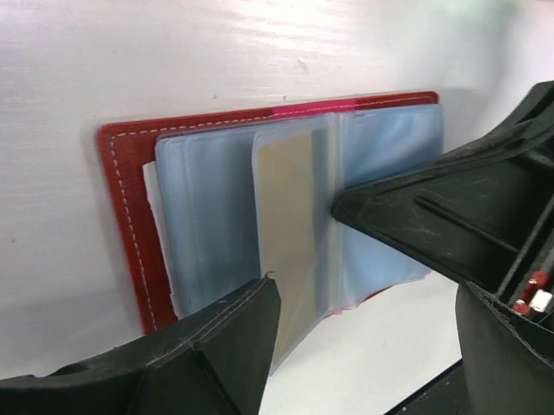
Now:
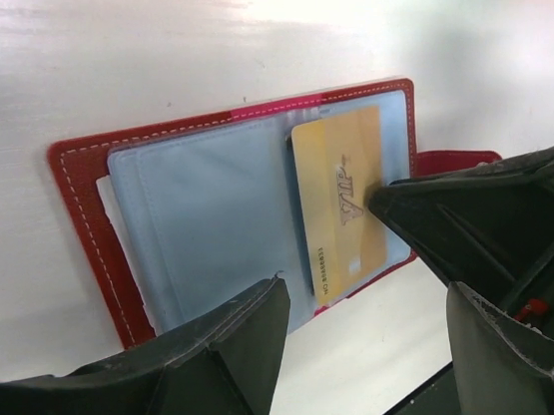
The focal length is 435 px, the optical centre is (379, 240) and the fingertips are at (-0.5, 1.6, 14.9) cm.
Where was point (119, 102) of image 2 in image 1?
[170, 89]
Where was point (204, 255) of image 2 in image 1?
[234, 248]
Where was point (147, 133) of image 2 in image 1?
[193, 123]
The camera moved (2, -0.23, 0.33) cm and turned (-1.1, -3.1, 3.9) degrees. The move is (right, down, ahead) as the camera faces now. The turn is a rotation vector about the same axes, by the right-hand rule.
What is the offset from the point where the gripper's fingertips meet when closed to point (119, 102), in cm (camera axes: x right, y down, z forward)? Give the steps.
In image 1: (170, 89)
Lens distortion: small
Corrected for the turn = (170, 89) rotated by (1.1, 3.1, -3.9) degrees = (187, 97)
Parallax in x = 187 - 119 = 68 px
Pixels from centre = 187 - 379 = -192 px
Depth = (focal length * move right - pixels from centre * move ahead) / parallax = (435 * 2 - (-192) * 0.33) / 68 = (870 - (-63.36)) / 68 = 933.36 / 68 = 13.7 cm
Right of the camera = (x - centre x) * depth / focal length = (119 - 379) * 13.7 / 435 = -8.2 cm
Down from the camera = (y - centre y) * depth / focal length = (102 - 240) * 13.7 / 435 = -4.3 cm
From the fingertips = (right, down, depth) - fingertips = (-8.2, -4.3, 13.7) - (-0.5, 1.6, 14.9) = (-7.7, -5.9, -1.2) cm
Would closing now pinch that exact spot? no
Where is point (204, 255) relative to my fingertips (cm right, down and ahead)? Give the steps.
In image 1: (234, 248)
Lens distortion: small
Corrected for the turn = (234, 248) rotated by (1.1, 3.1, -3.9) degrees = (260, 248)
Parallax in x = 260 - 204 = 56 px
Pixels from centre = 260 - 379 = -119 px
Depth = (focal length * move right - pixels from centre * move ahead) / parallax = (435 * 2 - (-119) * 0.33) / 56 = (870 - (-39.27)) / 56 = 909.27 / 56 = 16.2 cm
Right of the camera = (x - centre x) * depth / focal length = (204 - 379) * 16.2 / 435 = -6.5 cm
Down from the camera = (y - centre y) * depth / focal length = (255 - 240) * 16.2 / 435 = 0.6 cm
From the fingertips = (right, down, depth) - fingertips = (-6.5, 0.6, 16.2) - (-0.5, 1.6, 14.9) = (-6.0, -1.0, 1.3) cm
Would closing now pinch that exact spot? no
